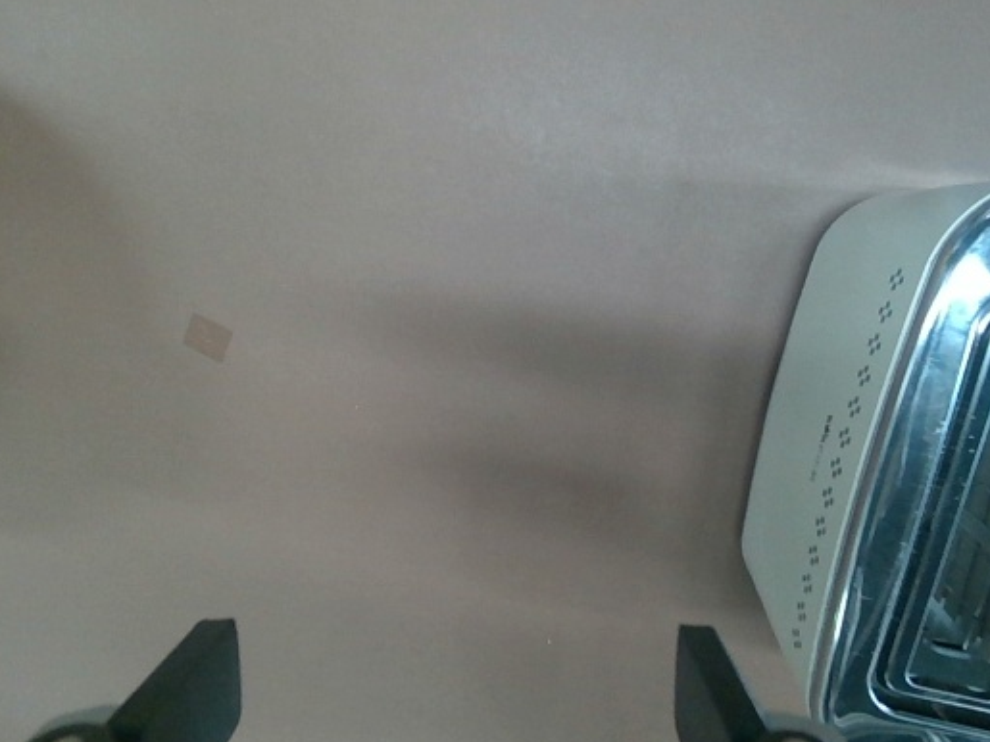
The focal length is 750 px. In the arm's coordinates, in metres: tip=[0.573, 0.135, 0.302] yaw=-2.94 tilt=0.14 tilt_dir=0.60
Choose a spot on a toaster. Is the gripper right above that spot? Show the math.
Toaster: at (935, 531)
Spot straight below the gripper: (555, 385)
Error right in the picture: about 0.150 m
Error up in the picture: about -0.018 m
Picture right, in the arm's axes = (cos(yaw), sin(yaw)) = (cos(-2.94), sin(-2.94)) = (-0.980, -0.200)
Picture up, in the arm's axes = (-sin(yaw), cos(yaw)) = (0.200, -0.980)
Move = error right * picture right + error up * picture up = 0.150 * (-0.980, -0.200) + (-0.018) * (0.200, -0.980) = (-0.151, -0.012) m
Target = tip + move = (0.573, 0.135) + (-0.151, -0.012) = (0.422, 0.123) m
Length of the move = sqrt((-0.151)^2 + (-0.012)^2) = 0.151 m
Lined up (within 0.02 m)? 0.151 >= 0.02, so no
